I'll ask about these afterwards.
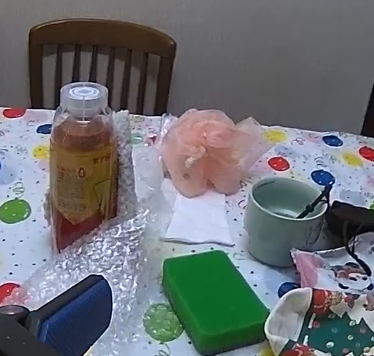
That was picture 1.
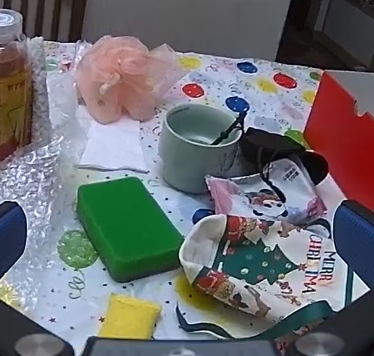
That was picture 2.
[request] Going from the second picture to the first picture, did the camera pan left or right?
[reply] left
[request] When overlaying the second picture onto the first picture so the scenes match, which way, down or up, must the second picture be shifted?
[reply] down
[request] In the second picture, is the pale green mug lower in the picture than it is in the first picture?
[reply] no
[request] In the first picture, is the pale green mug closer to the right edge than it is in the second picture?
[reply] yes
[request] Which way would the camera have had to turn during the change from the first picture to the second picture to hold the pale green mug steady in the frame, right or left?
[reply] left
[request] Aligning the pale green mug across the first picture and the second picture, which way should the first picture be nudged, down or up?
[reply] up
